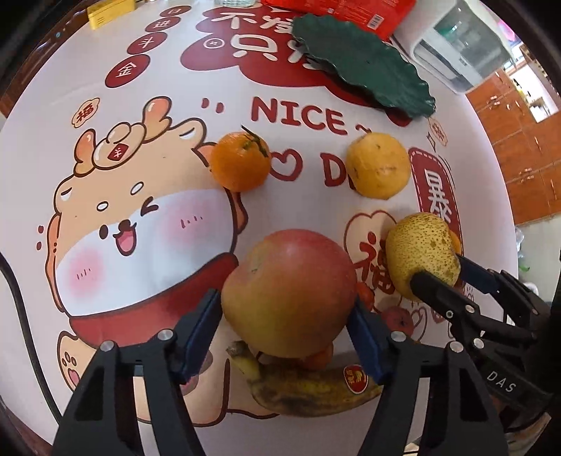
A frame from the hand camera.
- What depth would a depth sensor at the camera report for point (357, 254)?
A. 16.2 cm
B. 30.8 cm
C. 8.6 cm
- A
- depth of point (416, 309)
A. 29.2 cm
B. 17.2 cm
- B
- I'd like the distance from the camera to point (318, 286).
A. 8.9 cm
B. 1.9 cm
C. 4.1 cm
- A
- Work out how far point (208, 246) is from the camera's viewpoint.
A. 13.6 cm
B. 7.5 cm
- A
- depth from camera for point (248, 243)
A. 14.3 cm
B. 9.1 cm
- A
